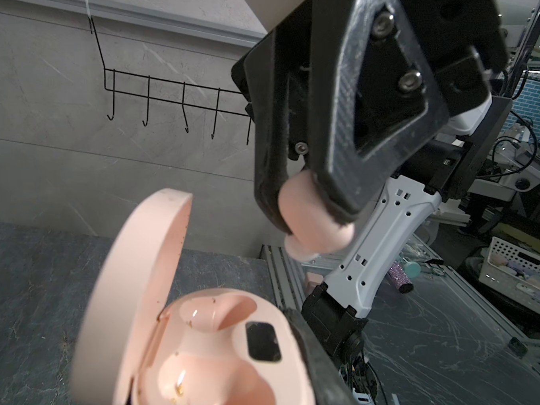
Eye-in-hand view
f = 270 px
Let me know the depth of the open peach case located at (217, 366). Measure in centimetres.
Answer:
~6.8 cm
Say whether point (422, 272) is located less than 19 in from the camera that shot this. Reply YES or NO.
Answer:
NO
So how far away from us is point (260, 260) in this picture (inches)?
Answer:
~27.9 in
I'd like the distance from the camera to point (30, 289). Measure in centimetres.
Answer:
~44.3 cm
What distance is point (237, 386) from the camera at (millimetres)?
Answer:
~66 mm
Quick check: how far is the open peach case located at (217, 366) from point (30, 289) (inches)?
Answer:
~23.0 in
